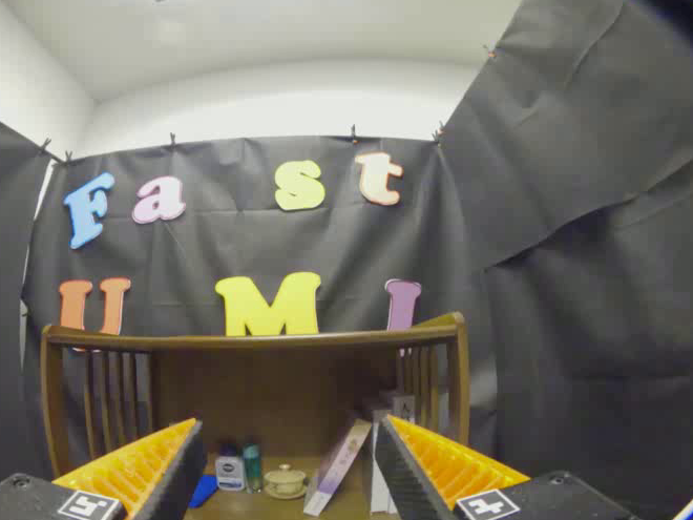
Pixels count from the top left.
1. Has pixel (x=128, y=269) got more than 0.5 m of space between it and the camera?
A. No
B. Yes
B. Yes
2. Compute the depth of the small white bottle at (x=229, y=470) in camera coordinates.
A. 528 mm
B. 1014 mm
A. 528 mm
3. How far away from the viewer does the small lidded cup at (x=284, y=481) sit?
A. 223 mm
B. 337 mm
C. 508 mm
C. 508 mm
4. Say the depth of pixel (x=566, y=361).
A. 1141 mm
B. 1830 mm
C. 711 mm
C. 711 mm
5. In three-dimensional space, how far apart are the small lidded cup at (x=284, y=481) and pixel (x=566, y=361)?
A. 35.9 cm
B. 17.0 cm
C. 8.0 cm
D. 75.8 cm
D. 75.8 cm
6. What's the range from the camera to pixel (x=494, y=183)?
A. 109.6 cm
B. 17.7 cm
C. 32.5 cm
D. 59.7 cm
A. 109.6 cm
